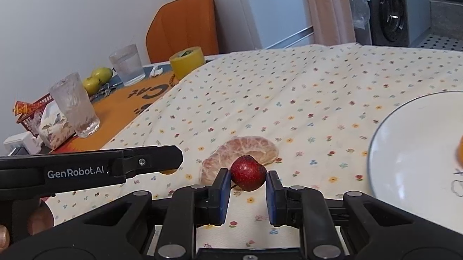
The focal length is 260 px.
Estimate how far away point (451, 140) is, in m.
0.208
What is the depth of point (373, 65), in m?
0.396
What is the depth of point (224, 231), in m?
0.217
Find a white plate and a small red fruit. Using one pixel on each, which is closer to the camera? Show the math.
White plate: at (416, 173), depth ≈ 19.8 cm
Small red fruit: at (247, 173), depth ≈ 13.0 cm
Compare the depths: 13.0 < 19.8
Closer to the camera: small red fruit
